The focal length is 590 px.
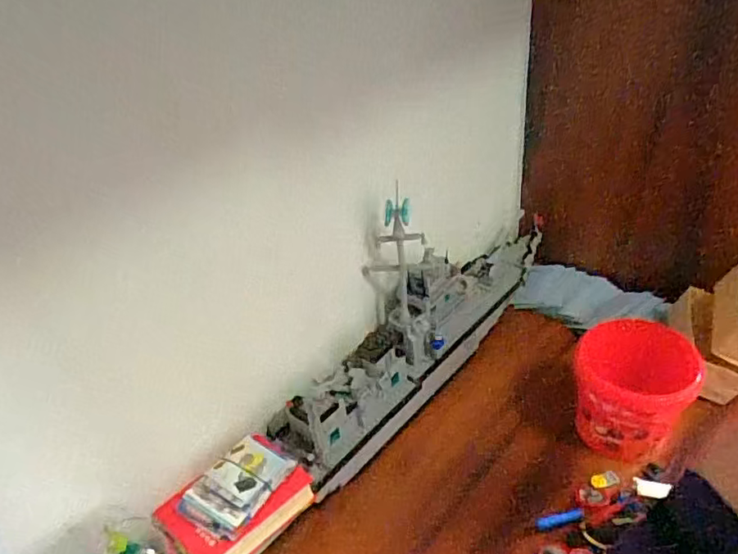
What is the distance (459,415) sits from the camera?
0.746 metres

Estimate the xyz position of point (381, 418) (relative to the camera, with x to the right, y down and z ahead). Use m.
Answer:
(0.015, 0.170, 0.691)

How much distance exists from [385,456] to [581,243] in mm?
505

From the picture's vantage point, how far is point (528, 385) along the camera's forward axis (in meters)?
0.790

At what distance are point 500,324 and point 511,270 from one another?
0.306 feet

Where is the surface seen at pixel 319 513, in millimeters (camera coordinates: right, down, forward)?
(-54, 261, 632)

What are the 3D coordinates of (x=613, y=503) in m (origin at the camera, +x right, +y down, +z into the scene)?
(0.265, 0.245, 0.604)

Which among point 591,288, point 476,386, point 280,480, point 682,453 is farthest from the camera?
point 591,288

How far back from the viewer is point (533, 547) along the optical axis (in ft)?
1.929

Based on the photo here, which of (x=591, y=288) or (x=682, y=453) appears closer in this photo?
(x=682, y=453)

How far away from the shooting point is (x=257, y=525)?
556 millimetres

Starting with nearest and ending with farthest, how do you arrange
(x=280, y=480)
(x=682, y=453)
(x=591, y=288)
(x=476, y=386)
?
(x=280, y=480)
(x=682, y=453)
(x=476, y=386)
(x=591, y=288)

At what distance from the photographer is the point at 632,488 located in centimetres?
62.0

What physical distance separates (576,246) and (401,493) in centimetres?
52.3

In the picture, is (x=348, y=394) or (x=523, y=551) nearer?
(x=523, y=551)

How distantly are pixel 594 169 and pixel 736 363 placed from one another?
34.5 centimetres

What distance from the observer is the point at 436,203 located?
828 millimetres

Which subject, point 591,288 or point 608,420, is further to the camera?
point 591,288

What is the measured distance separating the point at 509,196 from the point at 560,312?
190 mm

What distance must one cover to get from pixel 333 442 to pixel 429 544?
0.154 meters

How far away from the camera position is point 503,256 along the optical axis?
0.882 m

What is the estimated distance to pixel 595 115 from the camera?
0.795 metres

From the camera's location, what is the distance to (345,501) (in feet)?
2.121
